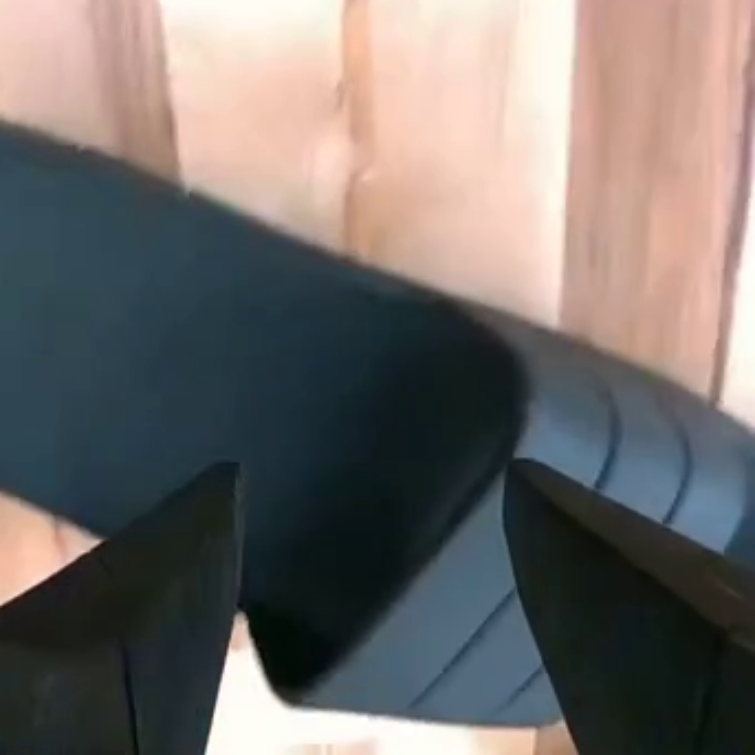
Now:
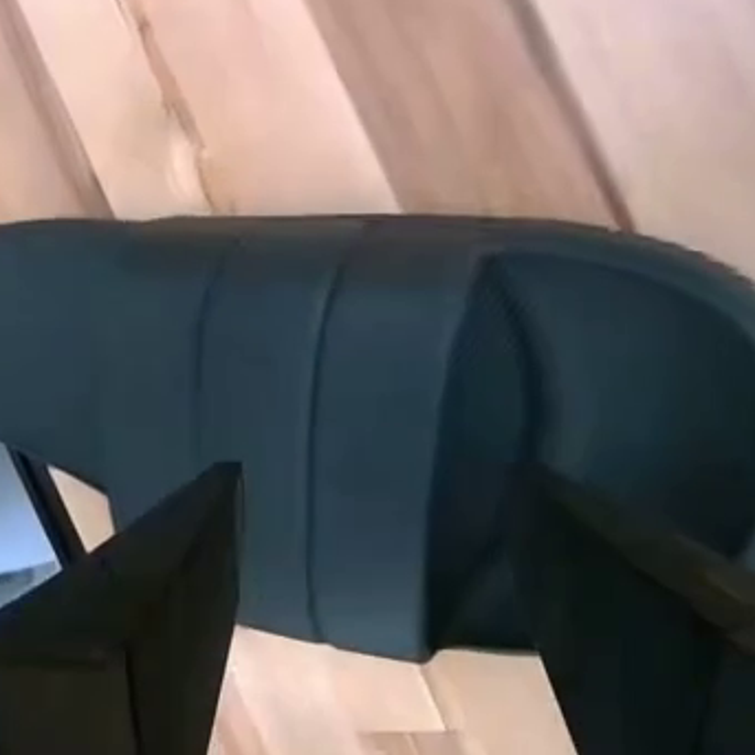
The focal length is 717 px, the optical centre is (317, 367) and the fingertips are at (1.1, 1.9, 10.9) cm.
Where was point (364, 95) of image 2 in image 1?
[582, 214]
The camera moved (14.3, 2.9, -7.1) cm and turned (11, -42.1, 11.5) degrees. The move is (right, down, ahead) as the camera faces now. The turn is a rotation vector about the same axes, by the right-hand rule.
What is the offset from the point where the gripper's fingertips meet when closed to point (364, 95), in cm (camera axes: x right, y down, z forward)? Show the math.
Match in image 1: (582, 214)
Lens distortion: small
Corrected for the turn = (582, 214) rotated by (-11, 42.1, -11.5) degrees = (1542, 109)
Disparity in x = 1542 − 364 = 1178 px
Pixels from centre = 1542 − 317 = 1225 px
Depth = (focal length × move right − pixels from centre × move ahead) ÷ disparity = (717 × 14.3 − 1225 × (-7.1)) ÷ 1178 = (10253.1 − (-8697.5)) ÷ 1178 = 18950.6 ÷ 1178 = 16.1 cm
Right of the camera = (x − centre x) × depth ÷ focal length = (364 − 317) × 16.1 ÷ 717 = 1.1 cm
Down from the camera = (y − centre y) × depth ÷ focal length = (95 − 367) × 16.1 ÷ 717 = -6.1 cm
Offset = (right, down, depth) − fingertips = (1.1, -6.1, 16.1) − (1.1, 1.9, 10.9) = (0.0, -8.0, 5.2) cm
Between the fingers? no
